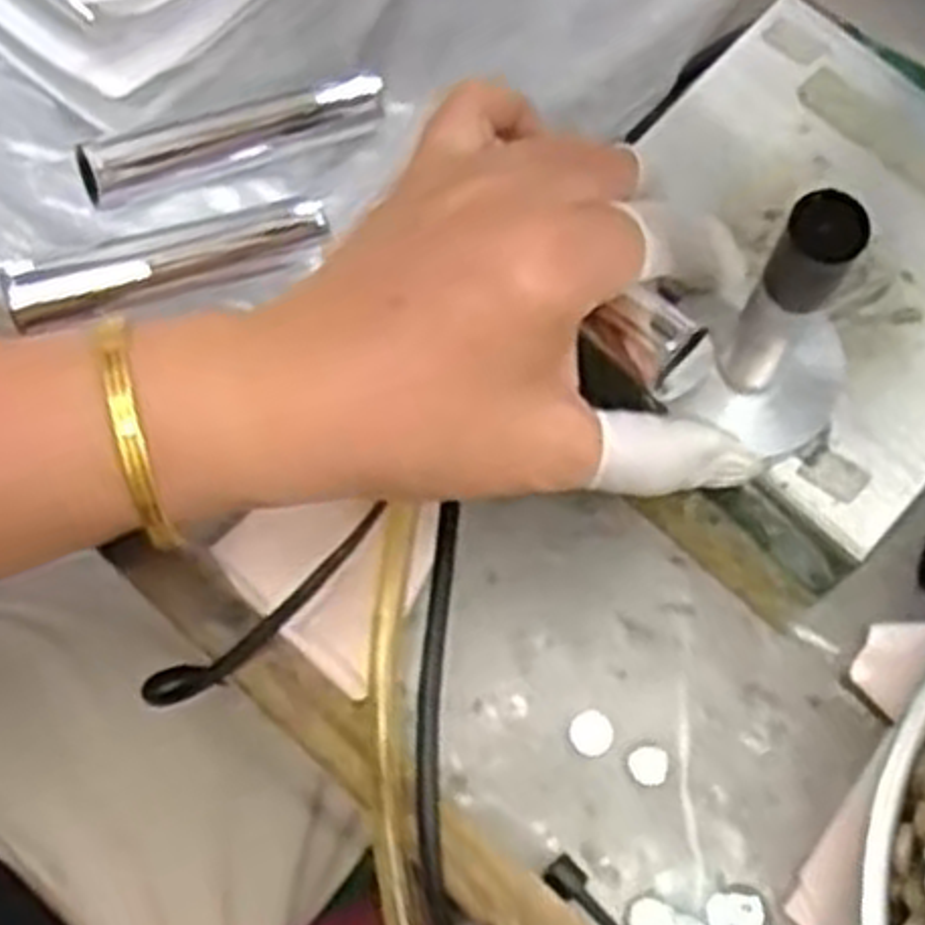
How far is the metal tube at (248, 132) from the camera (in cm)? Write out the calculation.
Edge pixels: (81, 179), (385, 103)
Actual span ≈ 9.3 cm
Apparent span = √((385 − 81)² + (179 − 103)²) = 313 px
Focal length ≈ 1410 px
Distance from the camera = focal length × actual span ÷ apparent span = 1410 × 9.3 ÷ 313 = 41.9 cm
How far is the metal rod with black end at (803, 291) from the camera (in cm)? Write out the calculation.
Edge pixels: (851, 195), (725, 385)
Actual span ≈ 5.3 cm
Apparent span = √((851 − 725)² + (385 − 195)²) = 228 px
Distance from the camera = focal length × actual span ÷ apparent span = 1410 × 5.3 ÷ 228 = 32.8 cm
